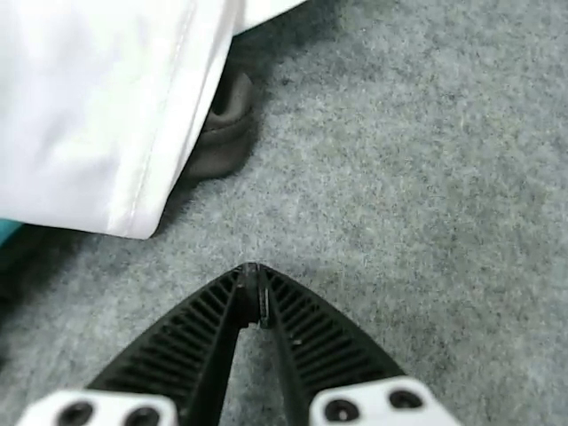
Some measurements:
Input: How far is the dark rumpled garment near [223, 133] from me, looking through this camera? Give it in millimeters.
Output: 146 mm.
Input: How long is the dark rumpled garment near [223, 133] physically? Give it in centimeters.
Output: 4.1 cm.
